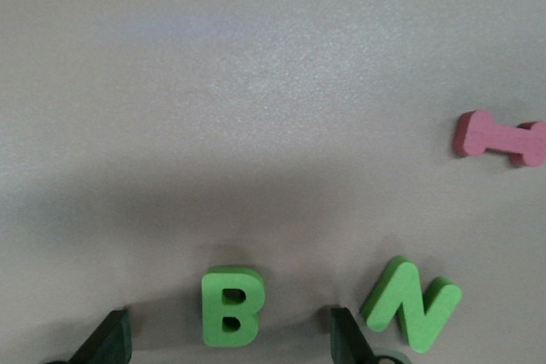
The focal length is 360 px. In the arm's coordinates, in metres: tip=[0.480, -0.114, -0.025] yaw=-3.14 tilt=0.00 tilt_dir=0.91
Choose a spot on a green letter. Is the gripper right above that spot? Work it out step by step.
Green letter: pixel (232, 291)
Spot straight below the gripper: (230, 316)
Offset right in the image ~ 0.002 m
Offset up in the image ~ 0.019 m
Image right, in the arm's axes = (cos(yaw), sin(yaw)) = (cos(-3.14), sin(-3.14)) = (-1.000, -0.002)
Image up, in the arm's axes = (-sin(yaw), cos(yaw)) = (0.002, -1.000)
Move = offset right * image right + offset up * image up = 0.002 * (-1.000, -0.002) + 0.019 * (0.002, -1.000) = (-0.002, -0.019) m
New position = tip + move = (0.480, -0.114) + (-0.002, -0.019) = (0.478, -0.133) m
Length of the move = sqrt((-0.002)**2 + (-0.019)**2) = 0.019 m
Lined up (within 0.02 m)? 0.019 < 0.02, so yes
